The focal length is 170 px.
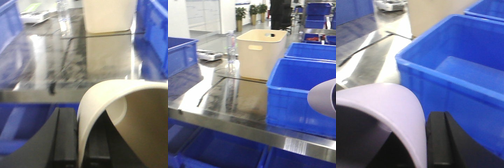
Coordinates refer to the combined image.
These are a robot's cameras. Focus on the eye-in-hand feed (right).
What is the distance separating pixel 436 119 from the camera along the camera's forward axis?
0.376 ft

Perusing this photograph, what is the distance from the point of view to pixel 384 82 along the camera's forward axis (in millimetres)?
577

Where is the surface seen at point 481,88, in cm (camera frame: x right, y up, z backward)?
(11.0, -0.9, -30.6)

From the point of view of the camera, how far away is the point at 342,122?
5.02 inches

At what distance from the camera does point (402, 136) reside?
3.02 inches

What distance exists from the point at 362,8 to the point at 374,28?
20.4cm

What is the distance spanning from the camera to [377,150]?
5.87 inches

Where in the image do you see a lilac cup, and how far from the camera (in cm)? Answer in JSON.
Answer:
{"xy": [378, 101], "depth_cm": 8.3}

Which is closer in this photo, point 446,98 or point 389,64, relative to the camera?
point 446,98

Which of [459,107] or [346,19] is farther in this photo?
[346,19]

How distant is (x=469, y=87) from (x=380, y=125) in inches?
7.77

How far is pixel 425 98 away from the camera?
15.75 inches

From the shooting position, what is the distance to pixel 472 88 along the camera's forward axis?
31.1 centimetres

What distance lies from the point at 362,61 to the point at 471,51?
1.358 feet

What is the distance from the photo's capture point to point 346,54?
2.348 ft

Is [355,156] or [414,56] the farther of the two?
[414,56]

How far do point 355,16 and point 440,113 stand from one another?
3.444 ft

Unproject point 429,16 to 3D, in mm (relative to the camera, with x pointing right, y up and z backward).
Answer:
(40, 279, -702)
